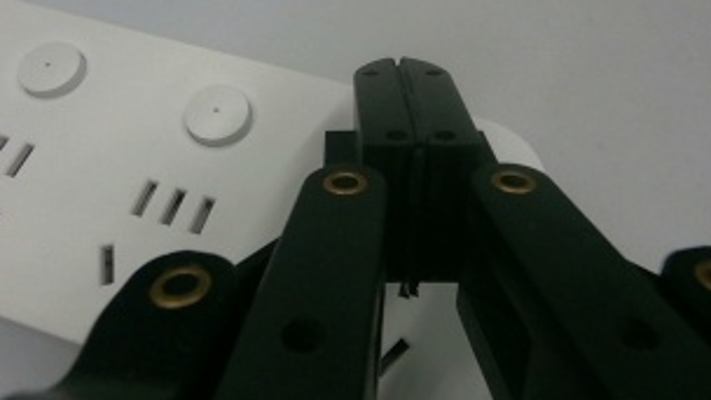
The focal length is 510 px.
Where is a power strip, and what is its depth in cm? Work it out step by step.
Position in the image: (85, 148)
Opposite edges: (37, 329), (114, 27)
Size in the image = √((114 - 37)² + (329 - 27)²) = 312 px
Real size ≈ 6.9 cm
Distance = focal length × real size / size in the image = 510 × 6.9 / 312 = 11.3 cm
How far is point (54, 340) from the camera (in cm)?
11.5
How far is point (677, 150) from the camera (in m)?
0.141
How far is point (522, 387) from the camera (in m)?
0.064
